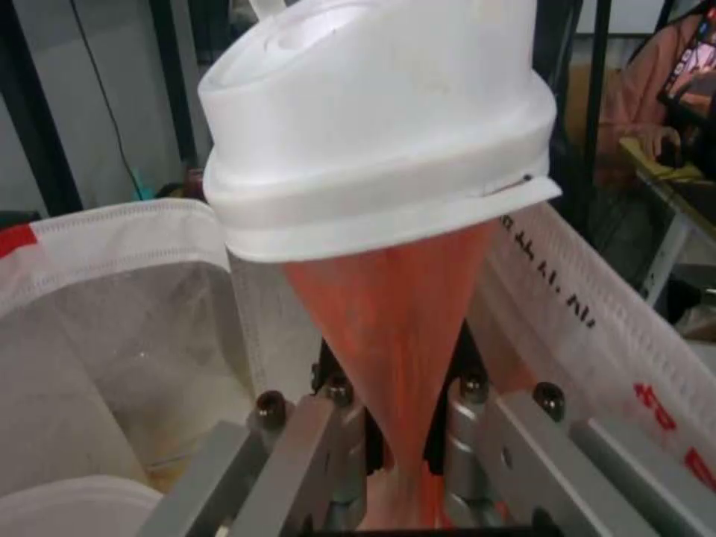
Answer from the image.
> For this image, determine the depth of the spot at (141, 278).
209 mm.
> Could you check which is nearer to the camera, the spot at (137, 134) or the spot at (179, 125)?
The spot at (137, 134).
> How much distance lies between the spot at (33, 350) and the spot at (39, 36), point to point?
779 mm.
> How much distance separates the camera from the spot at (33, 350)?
197 mm.
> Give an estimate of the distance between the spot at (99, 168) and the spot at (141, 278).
841 mm.
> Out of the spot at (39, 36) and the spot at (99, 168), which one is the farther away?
The spot at (99, 168).
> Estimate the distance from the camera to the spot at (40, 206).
730 mm.
